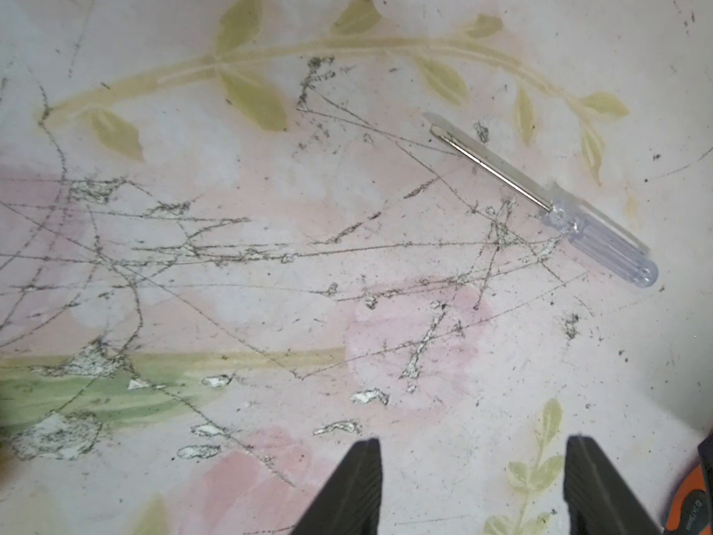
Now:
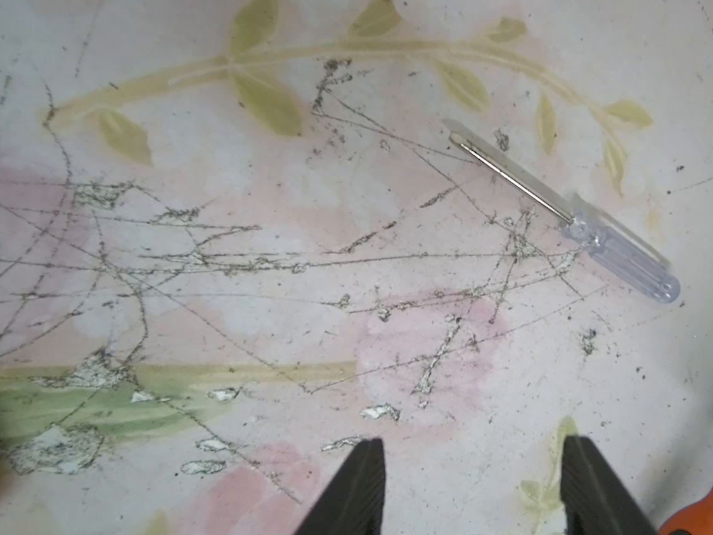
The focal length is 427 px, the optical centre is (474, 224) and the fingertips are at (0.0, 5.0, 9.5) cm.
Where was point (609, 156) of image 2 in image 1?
[586, 146]
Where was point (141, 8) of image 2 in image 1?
[130, 11]
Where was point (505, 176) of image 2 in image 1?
[485, 167]
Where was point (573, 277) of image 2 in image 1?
[555, 264]
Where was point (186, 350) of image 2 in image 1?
[180, 339]
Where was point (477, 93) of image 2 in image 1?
[456, 87]
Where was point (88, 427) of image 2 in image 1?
[87, 414]
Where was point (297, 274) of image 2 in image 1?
[286, 264]
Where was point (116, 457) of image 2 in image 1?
[115, 442]
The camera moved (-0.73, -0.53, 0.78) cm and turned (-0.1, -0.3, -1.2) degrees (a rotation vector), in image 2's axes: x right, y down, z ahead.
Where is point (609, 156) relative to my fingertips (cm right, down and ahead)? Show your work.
Match in image 1: (586, 146)
Lens distortion: small
Without the rotation = (586, 146) rotated by (0.1, 0.3, 1.2) degrees = (590, 148)
Shift in x = 590 − 609 = -19 px
Pixels from centre = 590 − 474 = 116 px
Depth = (focal length × move right − pixels from centre × move ahead) ÷ shift = (427 × (-0.73) − 116 × 0.78) ÷ (-19) = (-311.71 − 90.48) ÷ (-19) = -402.19 ÷ (-19) = 21.2 cm
Right of the camera ≈ 6.7 cm
Down from the camera ≈ -3.1 cm
Offset = (right, down, depth) − fingertips = (6.7, -3.1, 21.2) − (0.0, 5.0, 9.5) = (6.7, -8.1, 11.7) cm
If I closed now, would that point be between the fingertips? no
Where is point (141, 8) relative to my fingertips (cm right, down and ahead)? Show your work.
Match in image 1: (130, 11)
Lens distortion: small
Without the rotation = (130, 11) rotated by (0.1, 0.3, 1.2) degrees = (138, 4)
Shift in y = 4 − 8 = -4 px, too small to triangulate
Estimated depth ≈ 15.0 cm
Right of the camera ≈ -11.8 cm
Down from the camera ≈ -7.1 cm
Offset = (right, down, depth) − fingertips = (-11.8, -7.1, 15.0) − (0.0, 5.0, 9.5) = (-11.8, -12.1, 5.5) cm
If I closed now, would that point be between the fingertips? no
